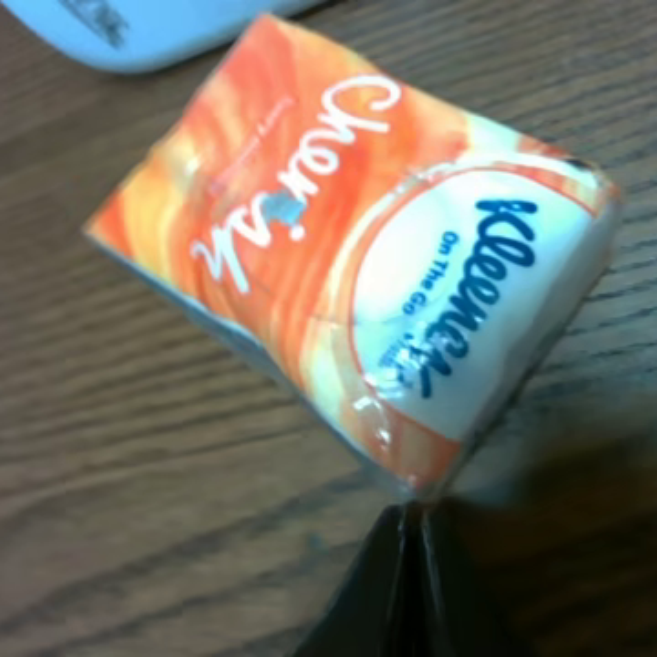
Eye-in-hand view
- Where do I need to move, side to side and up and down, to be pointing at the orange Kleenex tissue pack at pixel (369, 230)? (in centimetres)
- left 0.6 cm; up 4.8 cm
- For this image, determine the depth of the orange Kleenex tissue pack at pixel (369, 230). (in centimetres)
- 8.4 cm
